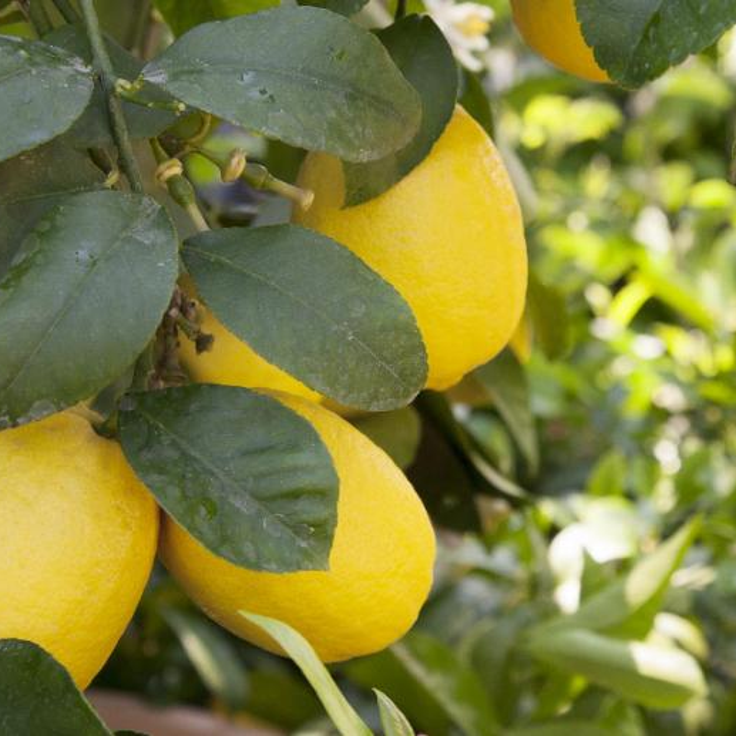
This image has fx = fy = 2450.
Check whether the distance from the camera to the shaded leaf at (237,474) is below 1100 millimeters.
yes

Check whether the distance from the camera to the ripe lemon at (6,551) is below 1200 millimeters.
yes

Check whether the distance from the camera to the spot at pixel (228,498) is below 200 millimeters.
no

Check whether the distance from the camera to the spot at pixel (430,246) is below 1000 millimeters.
yes

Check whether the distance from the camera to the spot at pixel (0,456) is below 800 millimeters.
yes

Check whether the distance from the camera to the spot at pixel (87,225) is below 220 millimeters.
no

